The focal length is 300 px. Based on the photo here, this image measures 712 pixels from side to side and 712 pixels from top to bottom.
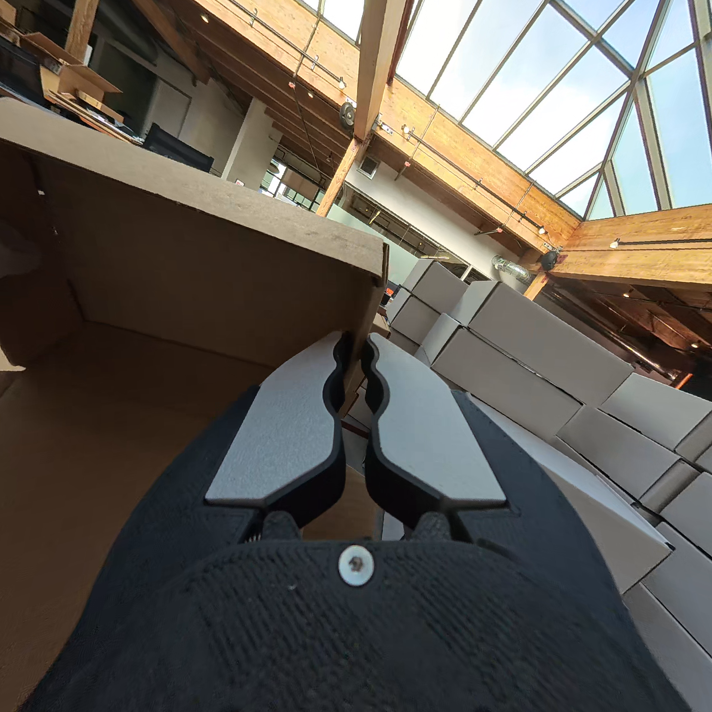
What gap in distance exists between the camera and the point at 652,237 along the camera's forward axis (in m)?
4.55

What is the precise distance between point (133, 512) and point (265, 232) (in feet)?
0.28

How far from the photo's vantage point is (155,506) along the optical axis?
6.2cm

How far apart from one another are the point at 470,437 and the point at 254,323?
0.13 m

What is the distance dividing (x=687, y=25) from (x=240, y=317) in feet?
21.24

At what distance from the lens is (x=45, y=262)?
139 mm

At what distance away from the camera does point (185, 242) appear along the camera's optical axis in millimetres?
140

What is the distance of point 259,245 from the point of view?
0.456 ft

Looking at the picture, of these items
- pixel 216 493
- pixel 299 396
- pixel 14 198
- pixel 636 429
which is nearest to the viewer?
pixel 216 493

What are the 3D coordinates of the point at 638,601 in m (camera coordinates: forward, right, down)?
(0.258, 0.244, 0.210)

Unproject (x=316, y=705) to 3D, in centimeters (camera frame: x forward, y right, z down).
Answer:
(3.7, -0.5, 4.3)

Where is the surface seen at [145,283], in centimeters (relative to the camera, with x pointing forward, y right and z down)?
(15.6, -10.9, -3.8)

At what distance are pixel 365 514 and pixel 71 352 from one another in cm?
17.3

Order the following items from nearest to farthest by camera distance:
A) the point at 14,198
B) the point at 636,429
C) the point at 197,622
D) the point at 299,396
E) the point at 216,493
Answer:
the point at 197,622 < the point at 216,493 < the point at 299,396 < the point at 14,198 < the point at 636,429

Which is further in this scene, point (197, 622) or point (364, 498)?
point (364, 498)

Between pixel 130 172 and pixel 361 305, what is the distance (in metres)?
0.09

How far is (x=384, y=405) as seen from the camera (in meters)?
0.09

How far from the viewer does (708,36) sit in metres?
3.40

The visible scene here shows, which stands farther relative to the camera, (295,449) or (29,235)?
(29,235)

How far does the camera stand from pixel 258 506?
0.06m

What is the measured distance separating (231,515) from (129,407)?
0.13 meters

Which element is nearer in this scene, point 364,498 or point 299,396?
point 299,396

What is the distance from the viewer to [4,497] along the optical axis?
0.368 feet
